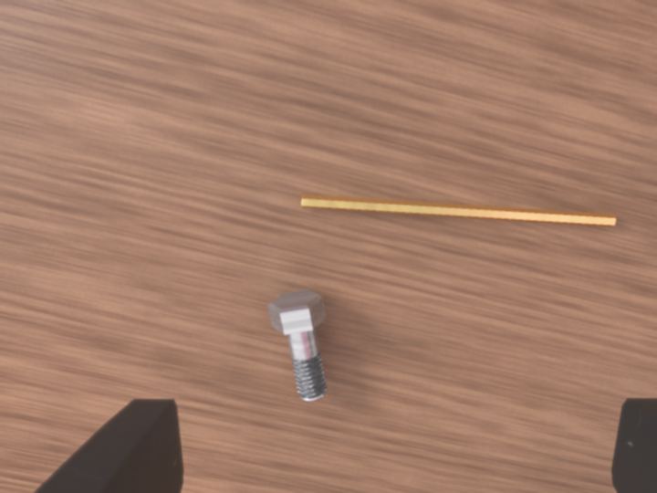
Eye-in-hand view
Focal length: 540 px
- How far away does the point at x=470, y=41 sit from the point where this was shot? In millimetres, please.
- Close to 128 millimetres.
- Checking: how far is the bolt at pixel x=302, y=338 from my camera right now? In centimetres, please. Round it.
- Somewhere near 14 centimetres.
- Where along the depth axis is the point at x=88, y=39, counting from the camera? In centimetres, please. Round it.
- That's 13 centimetres.
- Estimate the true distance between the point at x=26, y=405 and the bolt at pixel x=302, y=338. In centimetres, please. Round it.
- roughly 8 centimetres
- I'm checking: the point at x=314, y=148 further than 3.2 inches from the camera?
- yes
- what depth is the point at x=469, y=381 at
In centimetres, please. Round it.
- The depth is 15 centimetres.
